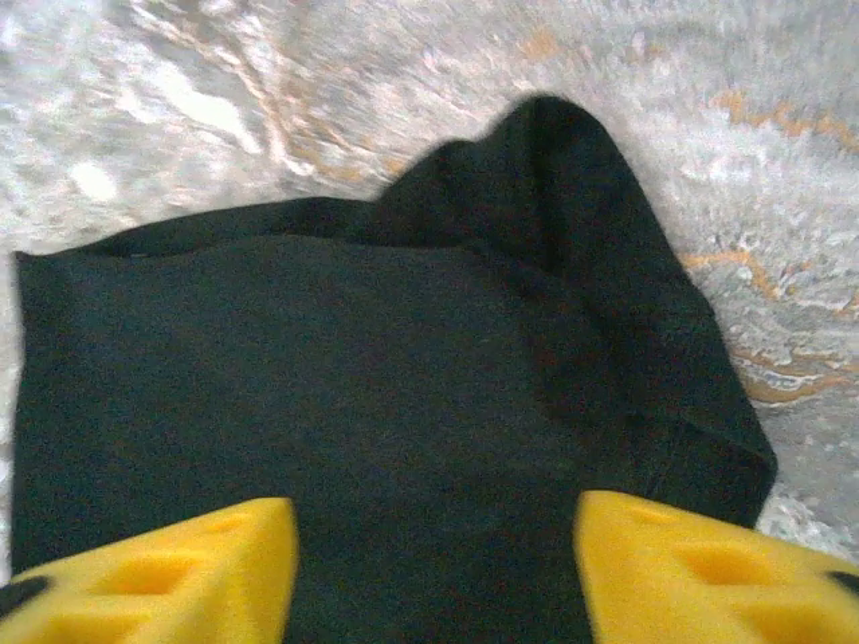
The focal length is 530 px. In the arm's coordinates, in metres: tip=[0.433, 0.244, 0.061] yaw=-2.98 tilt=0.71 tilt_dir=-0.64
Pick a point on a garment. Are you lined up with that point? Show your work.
Garment: pixel (478, 345)
Going straight down, the gripper lands at: (502, 483)
Gap right in the image ≈ -0.005 m
Gap up in the image ≈ 0.031 m
Image right, in the arm's axes = (cos(yaw), sin(yaw)) = (cos(-2.98), sin(-2.98)) = (-0.987, -0.161)
Image up, in the arm's axes = (-sin(yaw), cos(yaw)) = (0.161, -0.987)
Move = gap right · image right + gap up · image up = -0.005 · (-0.987, -0.161) + 0.031 · (0.161, -0.987) = (0.010, -0.030) m
New position = tip + move = (0.433, 0.244) + (0.010, -0.030) = (0.443, 0.214) m
Length of the move = √(0.010² + (-0.030)²) = 0.032 m
Lined up (within 0.02 m)? 0.032 ≥ 0.02, so no
